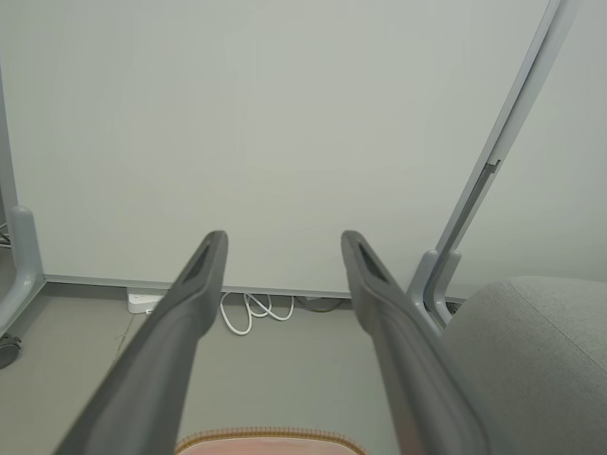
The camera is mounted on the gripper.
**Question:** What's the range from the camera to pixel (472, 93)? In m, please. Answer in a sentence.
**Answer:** Pixel (472, 93) sits 0.642 m from the camera.

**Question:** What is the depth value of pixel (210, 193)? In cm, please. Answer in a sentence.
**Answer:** The camera sees pixel (210, 193) at a depth of 64.0 cm.

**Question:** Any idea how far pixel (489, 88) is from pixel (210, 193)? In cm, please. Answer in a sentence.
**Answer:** In the real scene, pixel (489, 88) and pixel (210, 193) are separated by 62.6 cm, point to point.

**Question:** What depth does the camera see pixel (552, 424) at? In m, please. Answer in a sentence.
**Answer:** Pixel (552, 424) sits 0.421 m from the camera.

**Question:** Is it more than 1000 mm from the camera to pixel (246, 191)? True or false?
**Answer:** False.

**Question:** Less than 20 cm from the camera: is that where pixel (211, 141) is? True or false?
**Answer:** False.

